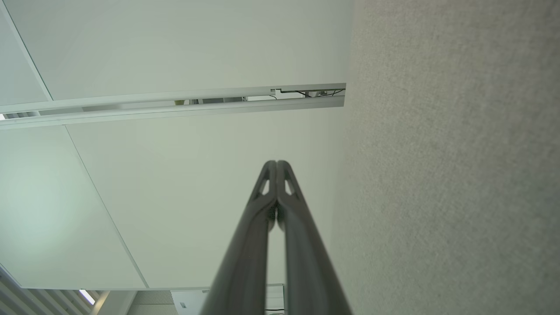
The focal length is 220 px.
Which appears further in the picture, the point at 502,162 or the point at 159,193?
the point at 159,193

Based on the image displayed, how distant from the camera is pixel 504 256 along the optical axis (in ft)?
0.380

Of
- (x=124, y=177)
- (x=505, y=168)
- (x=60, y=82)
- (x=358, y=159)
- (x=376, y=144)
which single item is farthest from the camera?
(x=124, y=177)

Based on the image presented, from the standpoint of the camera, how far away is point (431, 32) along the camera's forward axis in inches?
6.23

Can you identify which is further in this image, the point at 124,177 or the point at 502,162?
the point at 124,177

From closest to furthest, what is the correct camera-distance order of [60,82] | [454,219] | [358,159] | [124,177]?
1. [454,219]
2. [358,159]
3. [60,82]
4. [124,177]

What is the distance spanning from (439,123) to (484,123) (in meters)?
0.034

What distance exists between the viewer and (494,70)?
115mm

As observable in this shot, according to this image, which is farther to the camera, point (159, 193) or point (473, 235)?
point (159, 193)

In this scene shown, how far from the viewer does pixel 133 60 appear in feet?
2.133

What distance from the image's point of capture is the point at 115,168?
810 mm

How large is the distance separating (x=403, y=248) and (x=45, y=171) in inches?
44.91

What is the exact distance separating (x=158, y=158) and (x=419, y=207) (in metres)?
0.848

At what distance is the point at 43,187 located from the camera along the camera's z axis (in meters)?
0.790

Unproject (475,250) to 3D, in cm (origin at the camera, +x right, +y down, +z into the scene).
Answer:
(12.7, 5.0, 13.4)

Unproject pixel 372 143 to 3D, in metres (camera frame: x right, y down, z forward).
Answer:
(0.115, -0.037, 0.260)

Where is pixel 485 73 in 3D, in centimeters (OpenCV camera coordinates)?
(12.1, -5.8, 12.0)

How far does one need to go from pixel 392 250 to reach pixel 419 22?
21.0 cm

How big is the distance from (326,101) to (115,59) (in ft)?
2.224

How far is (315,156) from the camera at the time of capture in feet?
2.735

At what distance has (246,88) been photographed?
0.711 meters

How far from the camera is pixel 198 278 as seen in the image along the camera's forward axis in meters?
1.101

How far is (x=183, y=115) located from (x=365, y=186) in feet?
2.202
